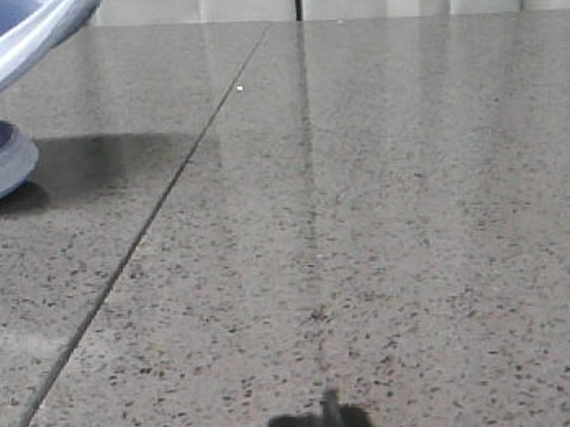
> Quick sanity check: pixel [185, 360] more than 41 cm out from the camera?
No.
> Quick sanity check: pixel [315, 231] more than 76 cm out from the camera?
No.
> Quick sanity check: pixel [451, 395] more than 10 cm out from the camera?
Yes.
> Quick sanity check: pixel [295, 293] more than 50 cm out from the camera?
No.
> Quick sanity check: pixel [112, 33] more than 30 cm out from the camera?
Yes.
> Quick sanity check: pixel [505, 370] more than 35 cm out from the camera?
No.
